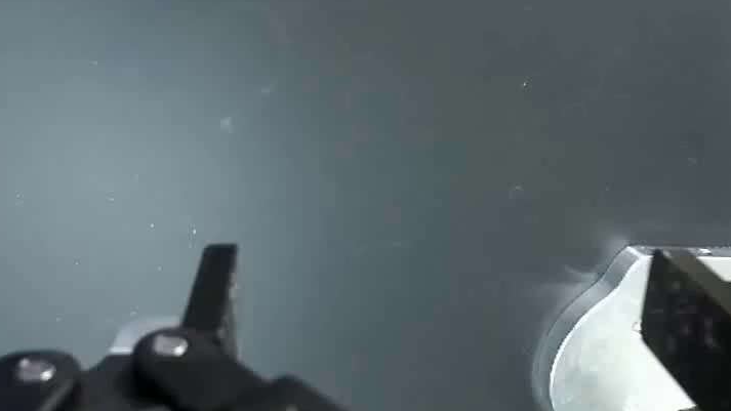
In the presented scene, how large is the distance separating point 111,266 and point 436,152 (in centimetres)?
23.0

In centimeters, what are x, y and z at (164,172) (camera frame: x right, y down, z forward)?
(-12.7, -2.1, 46.6)

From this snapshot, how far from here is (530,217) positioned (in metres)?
0.563

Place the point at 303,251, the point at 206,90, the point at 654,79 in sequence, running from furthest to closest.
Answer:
1. the point at 654,79
2. the point at 303,251
3. the point at 206,90

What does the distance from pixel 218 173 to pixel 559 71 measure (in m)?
0.243

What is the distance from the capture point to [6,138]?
428mm

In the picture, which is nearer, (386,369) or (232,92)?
(232,92)

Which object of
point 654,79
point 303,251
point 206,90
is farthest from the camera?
point 654,79

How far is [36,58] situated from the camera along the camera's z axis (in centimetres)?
41.7

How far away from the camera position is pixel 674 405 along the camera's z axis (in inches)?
25.61

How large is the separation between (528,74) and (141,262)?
0.288 m

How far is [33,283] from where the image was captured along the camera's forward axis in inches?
18.28

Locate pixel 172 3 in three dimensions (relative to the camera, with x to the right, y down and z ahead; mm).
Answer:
(-113, -119, 431)

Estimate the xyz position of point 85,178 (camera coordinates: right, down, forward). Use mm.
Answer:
(-173, -16, 451)

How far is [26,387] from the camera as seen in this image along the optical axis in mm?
99

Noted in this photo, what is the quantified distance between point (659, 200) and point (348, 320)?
0.839 ft

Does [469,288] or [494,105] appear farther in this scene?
[469,288]

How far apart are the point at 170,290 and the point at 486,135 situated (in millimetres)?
240

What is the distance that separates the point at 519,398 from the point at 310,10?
35.7 centimetres

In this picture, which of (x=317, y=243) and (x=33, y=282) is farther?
(x=317, y=243)

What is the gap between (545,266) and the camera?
0.583 m

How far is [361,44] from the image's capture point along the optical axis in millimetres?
475

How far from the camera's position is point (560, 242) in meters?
0.579
